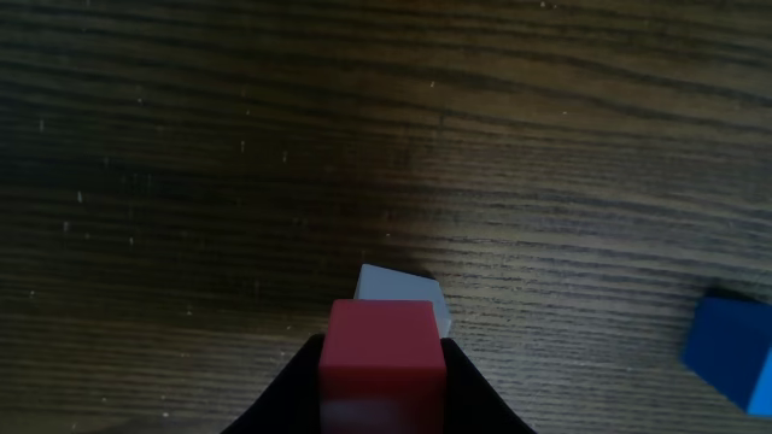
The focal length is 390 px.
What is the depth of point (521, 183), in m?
0.124
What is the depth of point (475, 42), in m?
0.114
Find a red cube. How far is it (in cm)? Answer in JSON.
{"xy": [382, 355], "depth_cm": 8.1}
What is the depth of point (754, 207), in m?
0.127
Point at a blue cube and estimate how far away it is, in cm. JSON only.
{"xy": [735, 351], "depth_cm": 12.0}
